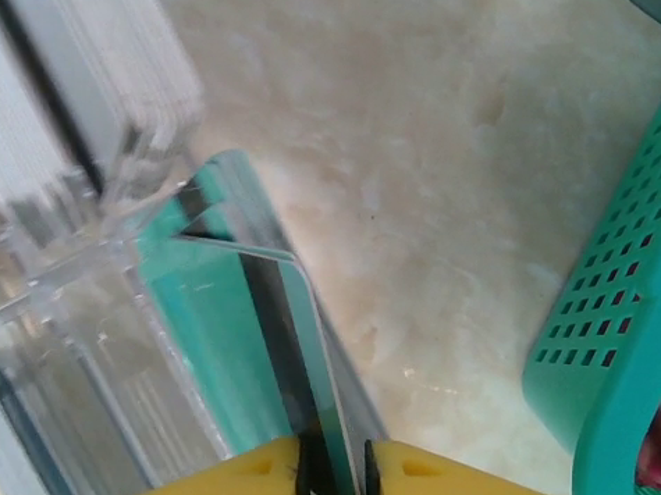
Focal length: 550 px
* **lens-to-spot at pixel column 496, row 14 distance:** 23.5 centimetres
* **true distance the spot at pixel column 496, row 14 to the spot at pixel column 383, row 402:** 17.0 centimetres
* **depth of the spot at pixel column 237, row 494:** 7.0 centimetres
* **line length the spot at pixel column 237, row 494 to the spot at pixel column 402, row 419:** 15.6 centimetres
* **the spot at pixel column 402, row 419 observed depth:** 21.7 centimetres
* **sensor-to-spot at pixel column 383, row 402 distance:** 21.5 centimetres
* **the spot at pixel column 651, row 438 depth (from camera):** 17.0 centimetres
